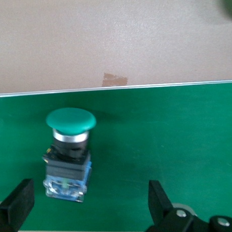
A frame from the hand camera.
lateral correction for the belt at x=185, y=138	Right
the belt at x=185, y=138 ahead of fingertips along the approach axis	0.015 meters
